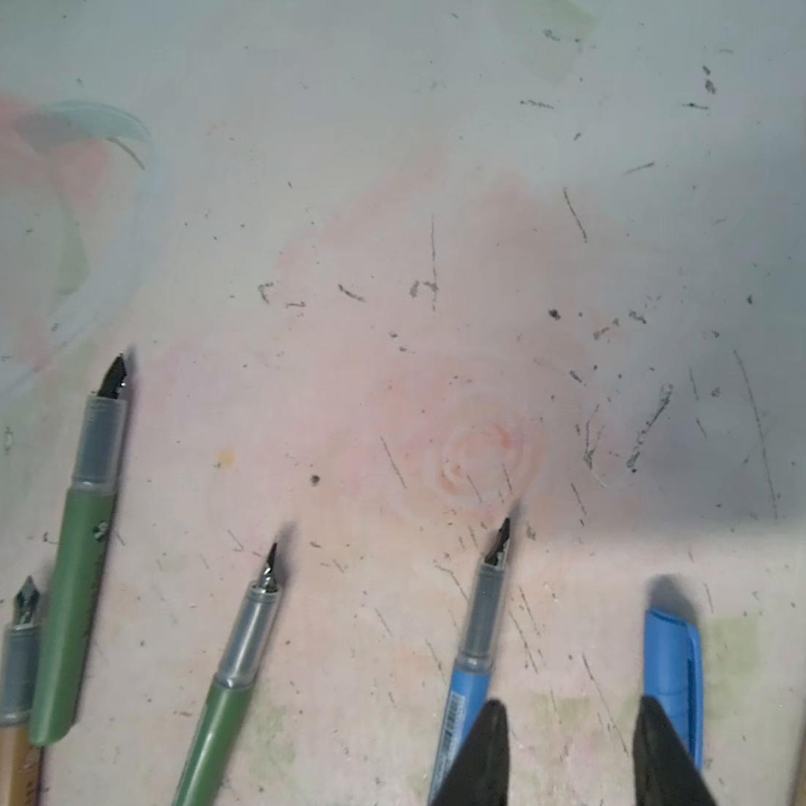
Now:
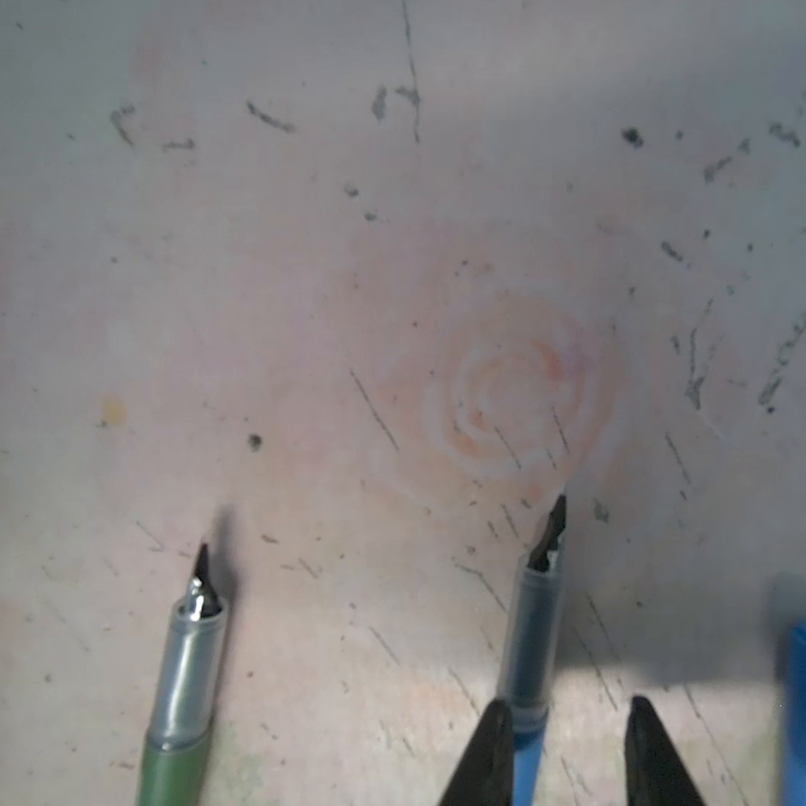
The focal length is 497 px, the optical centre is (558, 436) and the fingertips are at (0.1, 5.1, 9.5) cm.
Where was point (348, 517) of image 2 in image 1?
[368, 531]
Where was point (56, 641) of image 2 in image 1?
[154, 615]
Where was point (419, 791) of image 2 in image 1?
[395, 736]
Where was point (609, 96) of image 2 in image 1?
[542, 292]
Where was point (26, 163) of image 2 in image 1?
[202, 310]
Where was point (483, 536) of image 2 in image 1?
[455, 546]
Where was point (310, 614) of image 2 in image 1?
[335, 598]
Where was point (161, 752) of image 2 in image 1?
[226, 688]
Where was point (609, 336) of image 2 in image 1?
[538, 423]
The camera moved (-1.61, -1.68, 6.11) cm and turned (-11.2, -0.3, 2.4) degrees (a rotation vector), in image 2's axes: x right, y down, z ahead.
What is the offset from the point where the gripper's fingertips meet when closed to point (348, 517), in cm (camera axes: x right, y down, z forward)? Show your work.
Match in image 1: (368, 531)
Lens distortion: small
Without the rotation = (368, 531) rotated by (11.2, 0.3, -2.4) degrees = (377, 440)
Parallax in y = 440 - 517 = -77 px
Pixels from centre = 440 - 436 = 4 px
Depth = (focal length * move down - pixels from centre * move ahead) / parallax = (497 * (-1.68) - 4 * 6.11) / (-77) = (-834.96 - 24.44) / (-77) = -859.4 / (-77) = 11.2 cm
Right of the camera = (x - centre x) * depth / focal length = (348 - 558) * 11.2 / 497 = -4.7 cm
Down from the camera = (y - centre y) * depth / focal length = (517 - 436) * 11.2 / 497 = 1.8 cm
From the fingertips = (right, down, depth) - fingertips = (-4.7, 1.8, 11.2) - (0.1, 5.1, 9.5) = (-4.8, -3.3, 1.7) cm
Between the fingers? no
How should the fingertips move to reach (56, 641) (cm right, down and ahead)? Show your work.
Match in image 1: (154, 615)
Lens distortion: small
Without the rotation = (154, 615) rotated by (11.2, 0.3, -2.4) degrees = (184, 526)
Parallax in x = 184 - 56 = 128 px
Pixels from centre = 184 - 558 = -374 px
Depth = (focal length * move right - pixels from centre * move ahead) / parallax = (497 * (-1.61) - (-374) * 6.11) / 128 = (-800.17 - (-2285.14)) / 128 = 1484.97 / 128 = 11.6 cm
Right of the camera ≈ -11.8 cm
Down from the camera ≈ 4.5 cm
From the fingertips = (right, down, depth) - fingertips = (-11.8, 4.5, 11.6) - (0.1, 5.1, 9.5) = (-11.9, -0.6, 2.1) cm
Between the fingers? no
